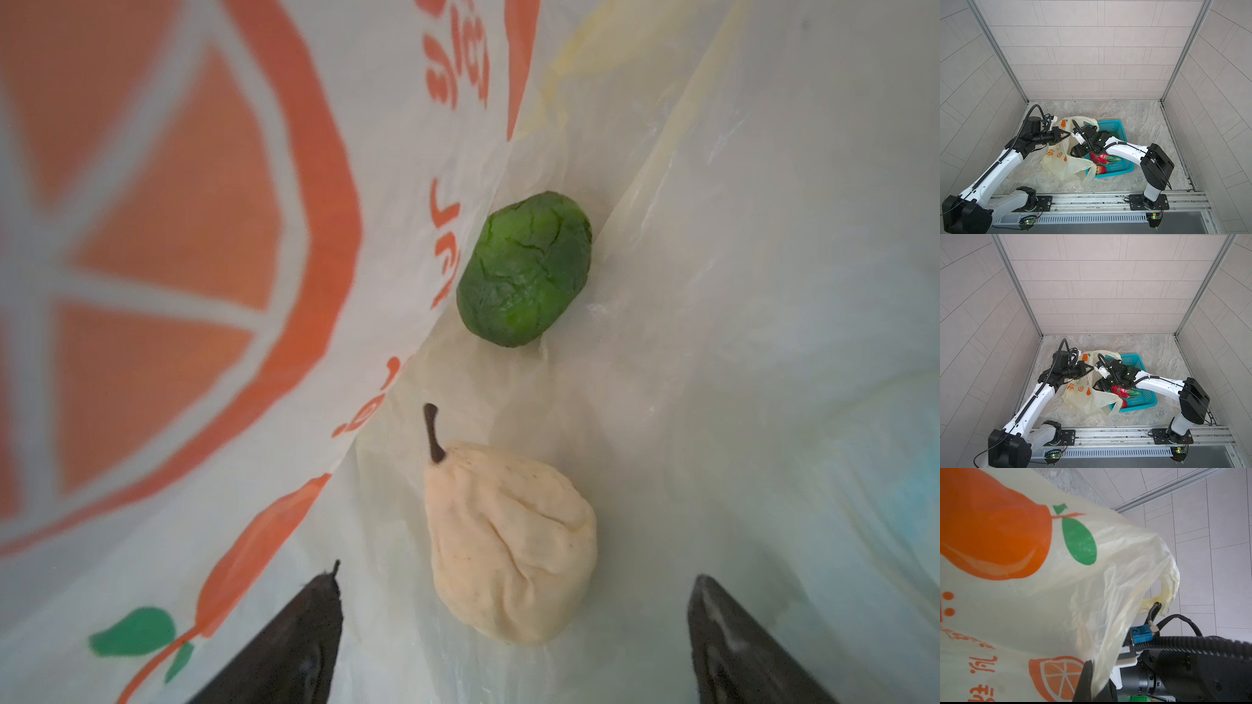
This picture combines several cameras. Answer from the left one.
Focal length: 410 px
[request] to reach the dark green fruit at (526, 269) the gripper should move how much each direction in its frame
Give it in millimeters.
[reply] left by 1; up by 30; forward by 134
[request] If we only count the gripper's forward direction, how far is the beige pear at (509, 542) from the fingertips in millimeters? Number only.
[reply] 63
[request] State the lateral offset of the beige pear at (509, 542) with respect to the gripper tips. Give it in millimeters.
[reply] left by 8
